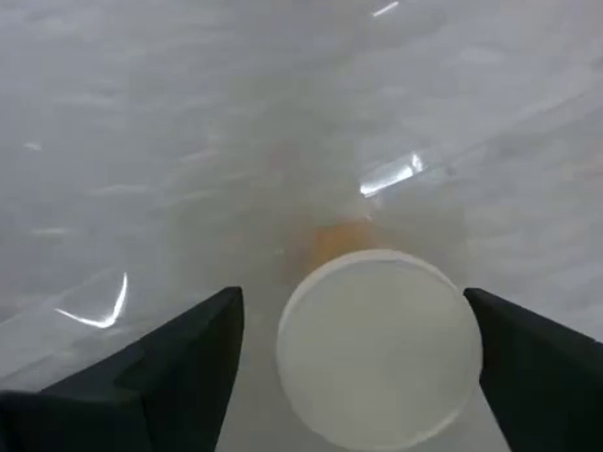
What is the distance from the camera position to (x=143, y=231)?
16.0cm

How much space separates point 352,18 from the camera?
14.6 cm

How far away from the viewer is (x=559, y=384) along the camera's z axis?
68 mm

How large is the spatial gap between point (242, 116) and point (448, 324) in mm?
102

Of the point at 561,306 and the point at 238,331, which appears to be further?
the point at 561,306

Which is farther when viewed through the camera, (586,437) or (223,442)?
(223,442)

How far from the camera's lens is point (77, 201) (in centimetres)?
15.9

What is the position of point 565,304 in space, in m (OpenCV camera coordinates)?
(0.104, 0.031, 0.161)

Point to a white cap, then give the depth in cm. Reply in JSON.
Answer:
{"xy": [378, 348], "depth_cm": 9.1}

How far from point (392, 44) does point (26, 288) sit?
164 millimetres

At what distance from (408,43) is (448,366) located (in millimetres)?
110

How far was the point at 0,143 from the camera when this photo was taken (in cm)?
15.6

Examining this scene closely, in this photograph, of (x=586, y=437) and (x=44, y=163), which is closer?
(x=586, y=437)

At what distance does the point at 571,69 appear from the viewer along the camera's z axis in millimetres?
146

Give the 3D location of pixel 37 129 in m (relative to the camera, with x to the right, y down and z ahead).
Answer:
(-0.095, -0.035, 0.154)

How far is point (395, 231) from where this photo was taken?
0.518ft

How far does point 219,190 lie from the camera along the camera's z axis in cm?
15.7
